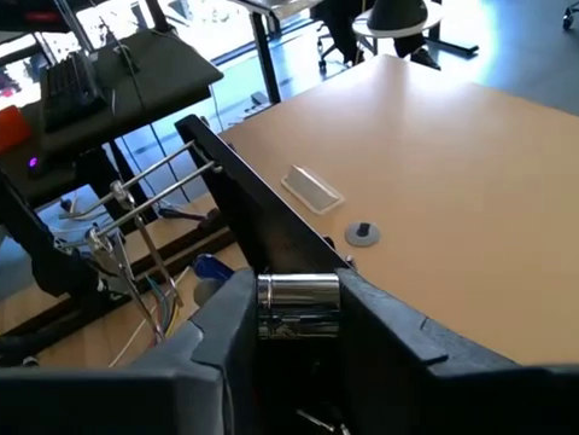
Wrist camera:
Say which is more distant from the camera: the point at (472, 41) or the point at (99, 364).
The point at (472, 41)

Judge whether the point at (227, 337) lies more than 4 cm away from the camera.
Yep

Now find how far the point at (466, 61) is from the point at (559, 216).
232.4 cm

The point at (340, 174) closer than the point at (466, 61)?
Yep

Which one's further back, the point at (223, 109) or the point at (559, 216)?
The point at (223, 109)

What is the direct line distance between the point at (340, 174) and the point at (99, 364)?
62.7 cm

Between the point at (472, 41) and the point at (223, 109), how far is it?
180.9 cm

